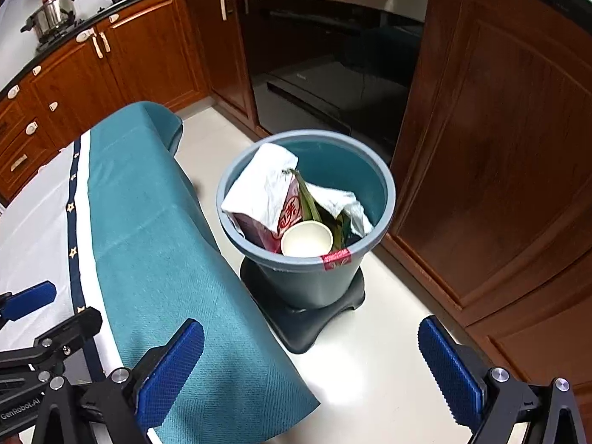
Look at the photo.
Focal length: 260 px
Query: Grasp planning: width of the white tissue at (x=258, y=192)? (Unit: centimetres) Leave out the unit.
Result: 7.1
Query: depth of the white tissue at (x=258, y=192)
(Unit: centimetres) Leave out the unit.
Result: 32.4
